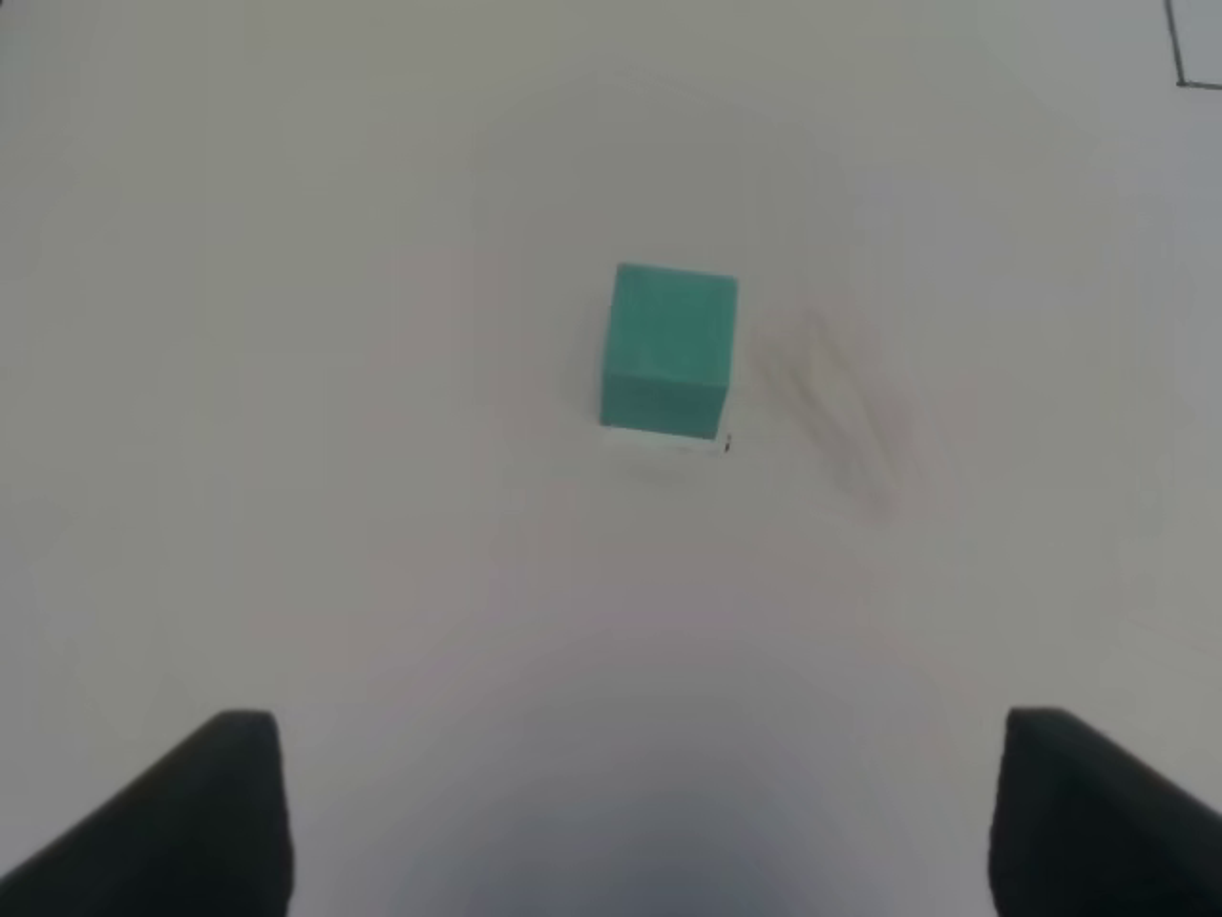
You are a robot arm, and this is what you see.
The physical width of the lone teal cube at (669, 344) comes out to 4.0 cm.
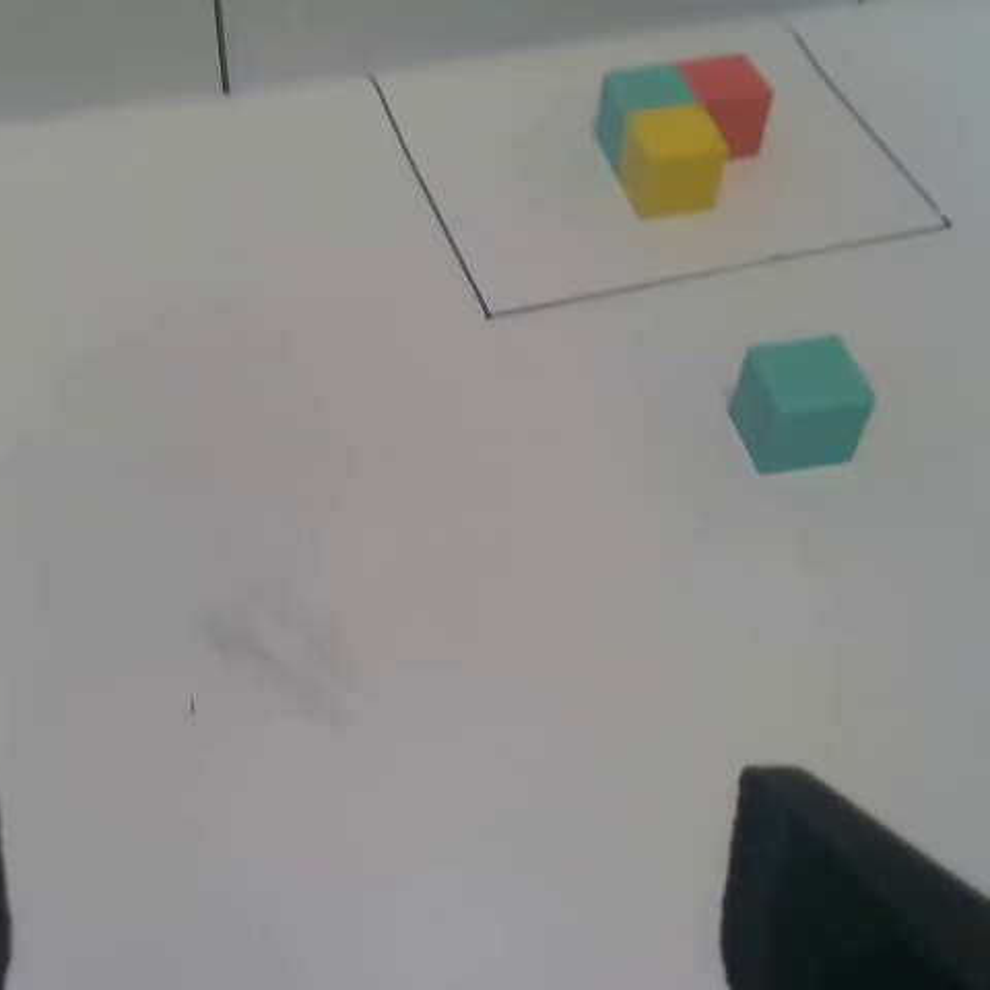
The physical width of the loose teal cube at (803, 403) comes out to 6.0 cm.
